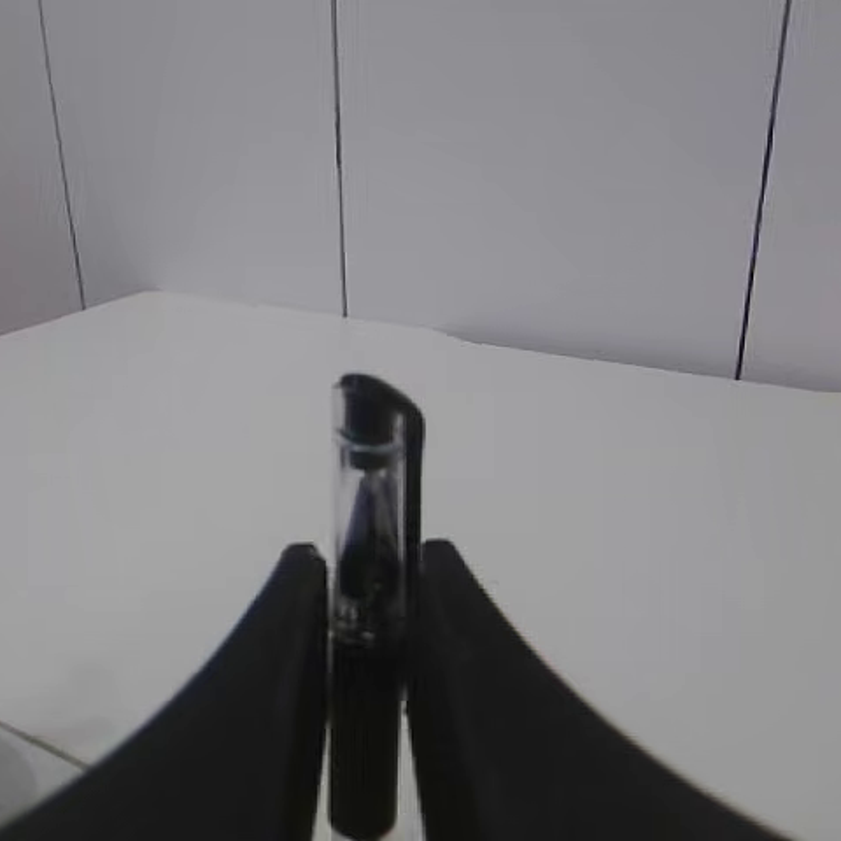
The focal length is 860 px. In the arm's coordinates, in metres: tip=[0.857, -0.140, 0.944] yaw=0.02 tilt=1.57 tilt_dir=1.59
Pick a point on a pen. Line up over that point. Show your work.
Pen: at (370, 580)
Going straight down, the gripper lands at: (364, 566)
Gap right in the image ≈ 0.001 m
Gap up in the image ≈ -0.012 m
Image right, in the arm's axes = (cos(yaw), sin(yaw)) = (cos(0.02), sin(0.02)) = (1.000, 0.020)
Image up, in the arm's axes = (-sin(yaw), cos(yaw)) = (-0.020, 1.000)
Move = gap right × image right + gap up × image up = 0.001 × (1.000, 0.020) + (-0.012) × (-0.020, 1.000) = (0.001, -0.012) m
Target = tip + move = (0.857, -0.140) + (0.001, -0.012) = (0.858, -0.152) m
Distance to move = √(0.001² + (-0.012)²) = 0.012 m
Lined up to begin with (within 0.02 m)? 0.012 < 0.02, so yes
